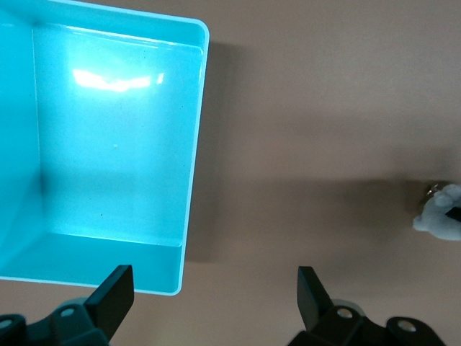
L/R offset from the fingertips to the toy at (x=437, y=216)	30.5 centimeters to the right
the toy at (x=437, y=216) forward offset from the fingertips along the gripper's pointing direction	23.4 centimeters
